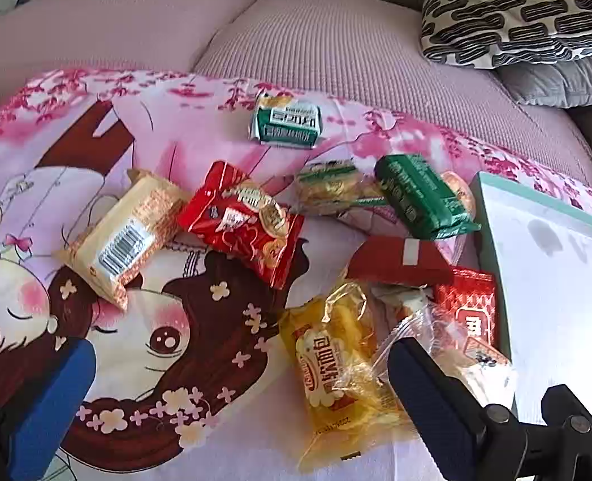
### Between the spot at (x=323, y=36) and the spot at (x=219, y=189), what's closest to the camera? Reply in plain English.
It's the spot at (x=219, y=189).

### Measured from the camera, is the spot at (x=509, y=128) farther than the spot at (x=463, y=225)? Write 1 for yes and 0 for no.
1

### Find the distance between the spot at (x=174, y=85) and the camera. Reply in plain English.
It's roughly 35.2cm from the lens.

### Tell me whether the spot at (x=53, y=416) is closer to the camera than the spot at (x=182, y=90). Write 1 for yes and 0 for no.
1

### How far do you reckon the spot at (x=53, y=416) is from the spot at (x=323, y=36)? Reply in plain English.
Around 56.2cm, point to point.

